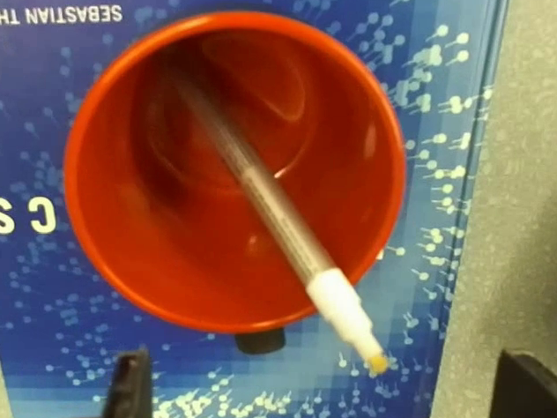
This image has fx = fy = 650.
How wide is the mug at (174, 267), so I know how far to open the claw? 8.7 cm
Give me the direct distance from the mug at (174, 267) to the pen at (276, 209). 4.0 cm
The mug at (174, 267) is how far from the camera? 20.9 cm
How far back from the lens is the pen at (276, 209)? 18.7 cm
